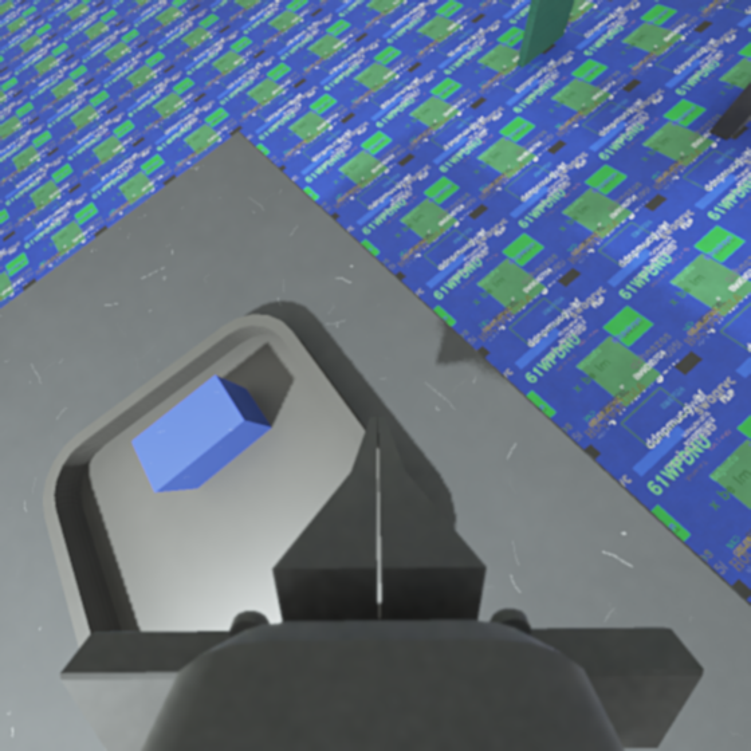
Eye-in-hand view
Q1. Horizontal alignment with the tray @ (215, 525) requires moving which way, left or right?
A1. left

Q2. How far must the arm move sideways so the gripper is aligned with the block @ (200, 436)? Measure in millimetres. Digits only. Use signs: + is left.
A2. 94

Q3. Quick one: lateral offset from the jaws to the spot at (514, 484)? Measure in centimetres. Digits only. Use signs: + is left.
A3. -7.3

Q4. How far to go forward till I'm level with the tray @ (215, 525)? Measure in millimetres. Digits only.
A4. 29

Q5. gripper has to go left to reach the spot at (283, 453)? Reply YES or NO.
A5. YES

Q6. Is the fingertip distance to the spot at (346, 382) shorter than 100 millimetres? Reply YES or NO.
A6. YES

